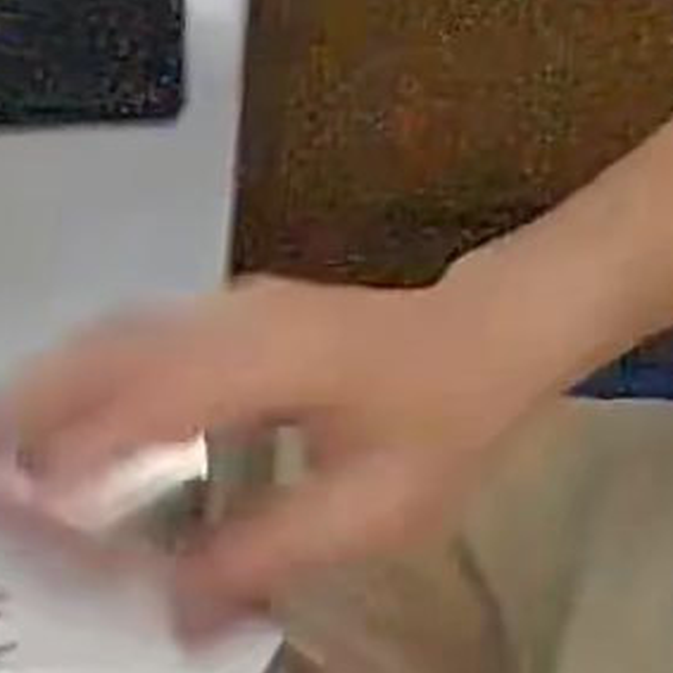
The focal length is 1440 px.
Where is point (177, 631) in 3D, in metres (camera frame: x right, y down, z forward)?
(-0.041, 0.075, 0.367)

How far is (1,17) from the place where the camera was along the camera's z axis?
0.567 m

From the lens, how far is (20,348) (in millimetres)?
752

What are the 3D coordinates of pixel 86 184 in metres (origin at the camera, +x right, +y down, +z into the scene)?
(-0.123, -0.075, 0.703)

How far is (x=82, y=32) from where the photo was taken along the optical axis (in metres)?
0.578

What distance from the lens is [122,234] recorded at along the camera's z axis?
28.67 inches

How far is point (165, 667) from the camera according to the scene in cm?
36.2

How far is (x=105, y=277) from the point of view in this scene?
2.433 feet

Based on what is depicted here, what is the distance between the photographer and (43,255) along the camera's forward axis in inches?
28.43

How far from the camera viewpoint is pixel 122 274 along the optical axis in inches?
29.21

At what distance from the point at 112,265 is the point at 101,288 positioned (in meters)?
0.015

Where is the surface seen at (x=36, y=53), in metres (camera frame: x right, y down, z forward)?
(-0.122, -0.115, 0.580)

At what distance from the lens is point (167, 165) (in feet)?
2.313
